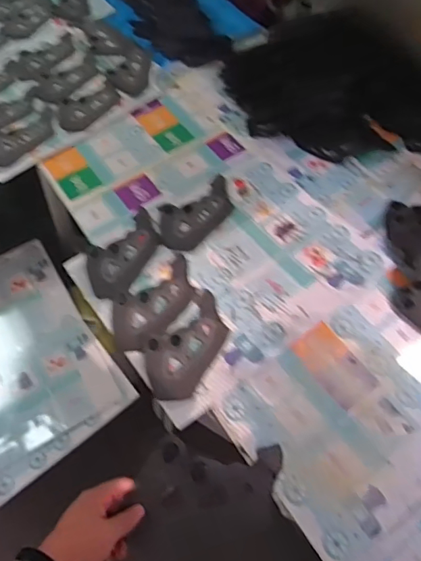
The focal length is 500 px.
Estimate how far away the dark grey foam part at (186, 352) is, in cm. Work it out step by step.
Edge pixels: (221, 318), (151, 389)
Physical span ≈ 18.3 cm
Apparent span = sqrt((221 - 151)^2 + (389 - 318)^2) = 100 px
Depth = focal length * physical span / apparent span = 500 * 18.3 / 100 = 91.5 cm
